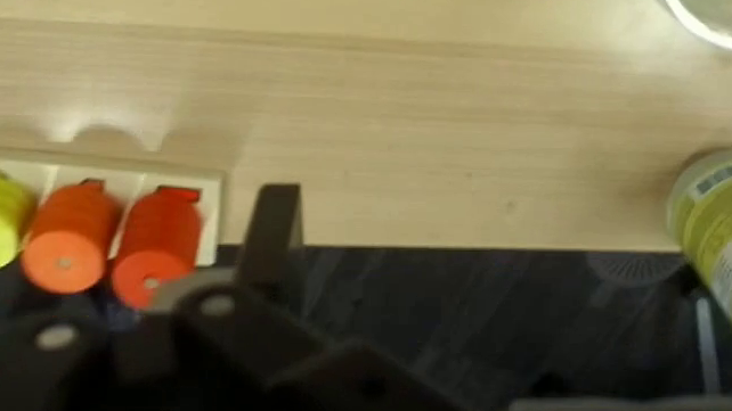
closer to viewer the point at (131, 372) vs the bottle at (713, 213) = point at (131, 372)
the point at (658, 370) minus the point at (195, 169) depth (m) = 1.063
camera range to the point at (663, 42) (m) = 0.416
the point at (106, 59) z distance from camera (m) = 0.405
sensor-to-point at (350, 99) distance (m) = 0.423
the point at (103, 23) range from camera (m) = 0.395
